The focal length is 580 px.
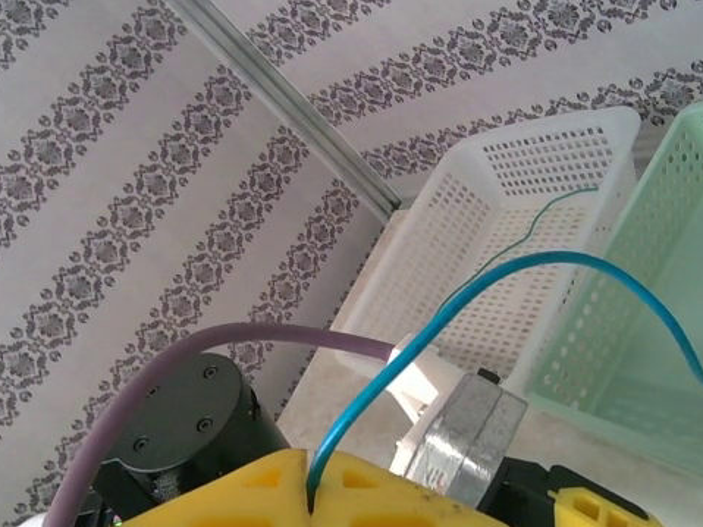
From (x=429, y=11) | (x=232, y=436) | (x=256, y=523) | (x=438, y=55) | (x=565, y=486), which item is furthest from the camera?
(x=438, y=55)

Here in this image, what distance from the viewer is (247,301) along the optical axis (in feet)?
2.95

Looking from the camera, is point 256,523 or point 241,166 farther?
point 241,166

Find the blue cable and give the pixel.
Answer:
(495, 275)

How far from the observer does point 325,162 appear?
98.7 cm

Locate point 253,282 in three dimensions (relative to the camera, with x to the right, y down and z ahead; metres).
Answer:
(-0.156, 0.030, 0.905)

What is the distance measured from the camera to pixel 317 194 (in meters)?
0.98

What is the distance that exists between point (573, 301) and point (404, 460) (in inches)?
15.13

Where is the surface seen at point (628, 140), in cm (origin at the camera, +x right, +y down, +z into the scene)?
(26.5, -11.8, 57.1)

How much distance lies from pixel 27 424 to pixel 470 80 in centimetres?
71.1

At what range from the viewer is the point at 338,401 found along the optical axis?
2.591ft

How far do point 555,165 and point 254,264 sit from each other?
18.11 inches

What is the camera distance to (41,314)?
0.72 m

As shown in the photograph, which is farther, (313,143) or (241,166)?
(313,143)

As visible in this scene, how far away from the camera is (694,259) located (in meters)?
0.56

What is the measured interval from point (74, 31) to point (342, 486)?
82.7cm

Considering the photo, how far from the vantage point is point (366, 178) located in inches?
39.88

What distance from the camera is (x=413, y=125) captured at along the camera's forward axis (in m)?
0.86
